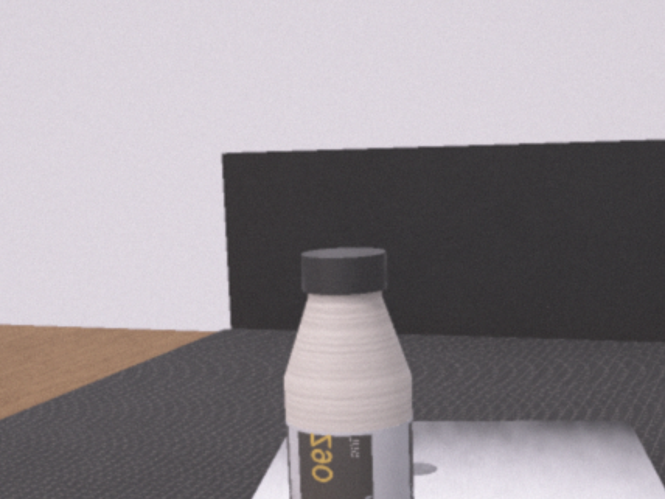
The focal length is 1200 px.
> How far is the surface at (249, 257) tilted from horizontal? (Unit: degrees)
90
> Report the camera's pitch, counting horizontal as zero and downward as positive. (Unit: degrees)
6
